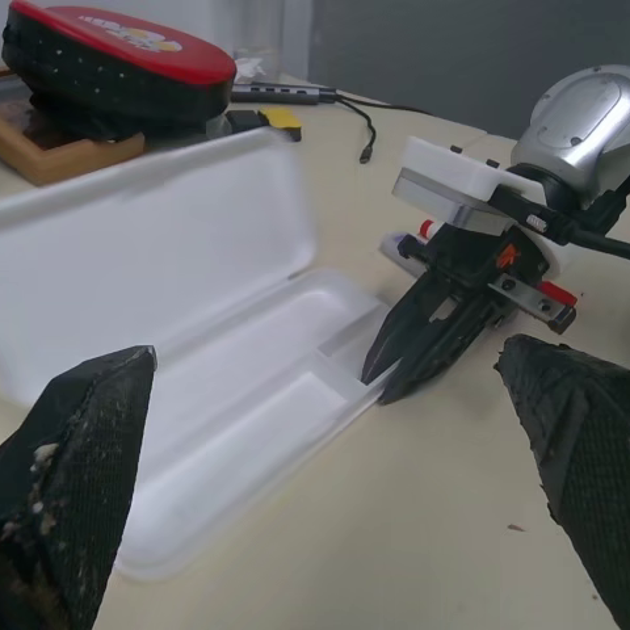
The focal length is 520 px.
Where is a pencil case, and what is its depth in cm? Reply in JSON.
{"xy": [173, 328], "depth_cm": 30.8}
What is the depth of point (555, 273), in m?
0.251
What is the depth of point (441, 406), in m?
0.271
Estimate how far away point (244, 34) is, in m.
0.721
